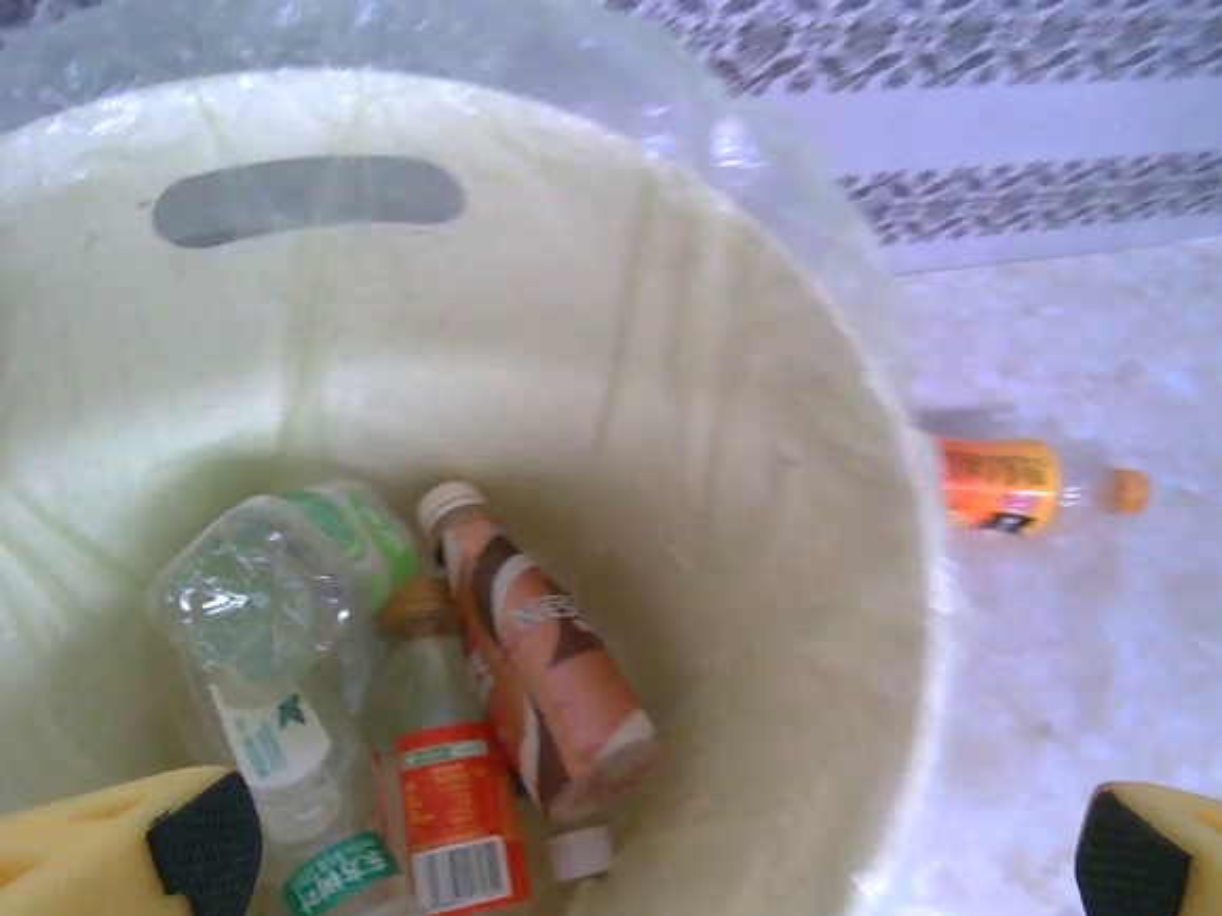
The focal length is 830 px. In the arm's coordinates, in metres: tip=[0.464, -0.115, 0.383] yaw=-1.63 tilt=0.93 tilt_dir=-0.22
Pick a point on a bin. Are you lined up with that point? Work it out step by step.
Bin: at (845, 528)
Spot straight below the gripper: (523, 892)
Offset right in the image ≈ 0.070 m
Offset up in the image ≈ 0.087 m
Image right, in the arm's axes = (cos(yaw), sin(yaw)) = (cos(-1.63), sin(-1.63)) = (-0.059, -0.998)
Image up, in the arm's axes = (-sin(yaw), cos(yaw)) = (0.998, -0.059)
Move = offset right * image right + offset up * image up = 0.070 * (-0.059, -0.998) + 0.087 * (0.998, -0.059) = (0.083, -0.075) m
New position = tip + move = (0.464, -0.115) + (0.083, -0.075) = (0.547, -0.190) m
Distance to move = sqrt(0.083^2 + (-0.075)^2) = 0.112 m
Lined up (within 0.02 m)? 0.112 >= 0.02, so no
